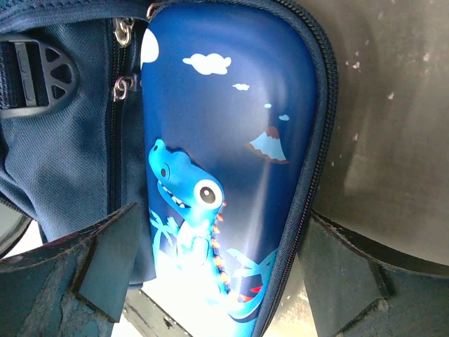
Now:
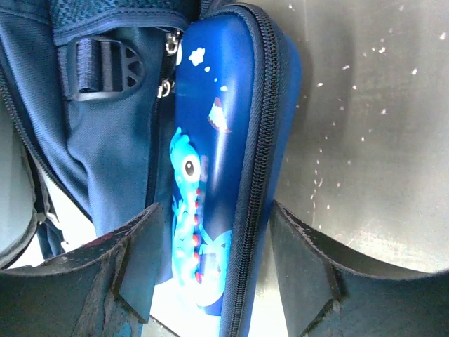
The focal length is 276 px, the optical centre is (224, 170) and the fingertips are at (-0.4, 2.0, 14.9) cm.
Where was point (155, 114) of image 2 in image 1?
[111, 122]
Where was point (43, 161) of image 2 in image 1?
out of view
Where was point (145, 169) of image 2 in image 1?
[103, 185]
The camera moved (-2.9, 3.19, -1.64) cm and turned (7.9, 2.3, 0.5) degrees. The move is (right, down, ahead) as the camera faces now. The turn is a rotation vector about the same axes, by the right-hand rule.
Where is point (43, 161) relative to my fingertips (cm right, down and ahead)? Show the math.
In image 1: out of view, so can't triangulate
Depth ≈ 15.9 cm
Right of the camera ≈ -10.6 cm
Down from the camera ≈ -0.6 cm
From the fingertips = (right, down, depth) − fingertips = (-10.6, -0.6, 15.9) − (-0.4, 2.0, 14.9) = (-10.2, -2.6, 1.0) cm
Would the fingertips close on that exact spot? no
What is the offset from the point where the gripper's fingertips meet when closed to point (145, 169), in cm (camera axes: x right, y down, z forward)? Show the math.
In image 1: (103, 185)
Lens distortion: small
With the camera's turn undone = (103, 185) rotated by (-7.9, -2.3, -0.5) degrees = (88, 226)
Shift in x = 88 − 145 = -57 px
Pixels from centre = 88 − 224 = -136 px
Depth = (focal length × move right − pixels from centre × move ahead) ÷ shift = (276 × (-2.9) − (-136) × (-1.64)) ÷ (-57) = (-800.4 − 223.04) ÷ (-57) = -1023.44 ÷ (-57) = 18.0 cm
Right of the camera = (x − centre x) × depth ÷ focal length = (145 − 224) × 18.0 ÷ 276 = -5.2 cm
Down from the camera = (y − centre y) × depth ÷ focal length = (169 − 170) × 18.0 ÷ 276 = -0.1 cm
From the fingertips = (right, down, depth) − fingertips = (-5.2, -0.1, 18.0) − (-0.4, 2.0, 14.9) = (-4.8, -2.1, 3.1) cm
Would the fingertips close on that exact spot? no
